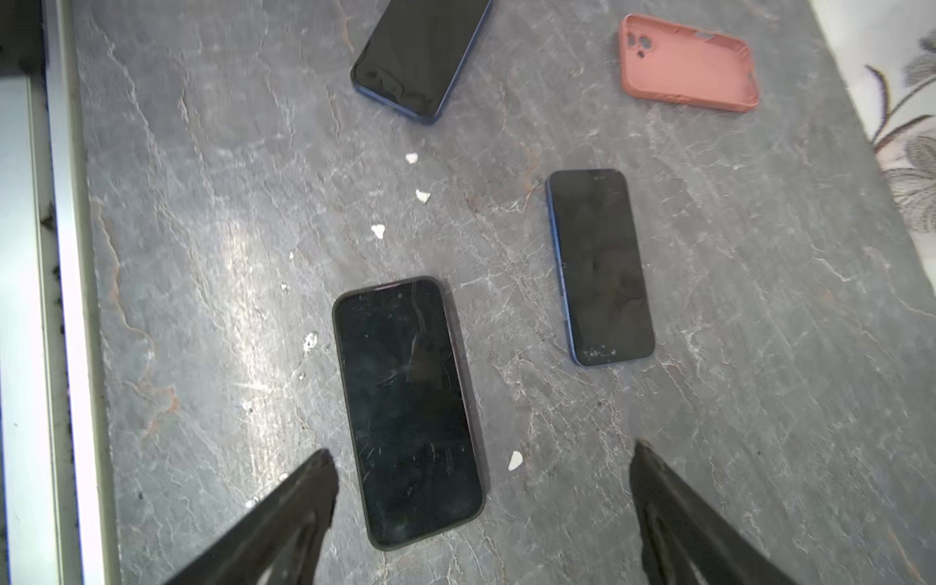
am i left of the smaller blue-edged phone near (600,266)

yes

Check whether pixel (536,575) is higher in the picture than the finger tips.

No.

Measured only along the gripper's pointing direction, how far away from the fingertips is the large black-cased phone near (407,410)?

4 inches forward.

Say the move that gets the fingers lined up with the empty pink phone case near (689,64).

Slide 8 inches right and 5 inches up.

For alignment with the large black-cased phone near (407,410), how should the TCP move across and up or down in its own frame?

Shift 2 inches left and 3 inches down.

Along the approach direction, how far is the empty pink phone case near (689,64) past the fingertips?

About 13 inches along the axis.

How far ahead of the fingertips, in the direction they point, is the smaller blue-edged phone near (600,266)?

Looks like 7 inches.

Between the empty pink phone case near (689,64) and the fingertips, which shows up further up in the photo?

In the photo, the empty pink phone case near (689,64) appears further up.

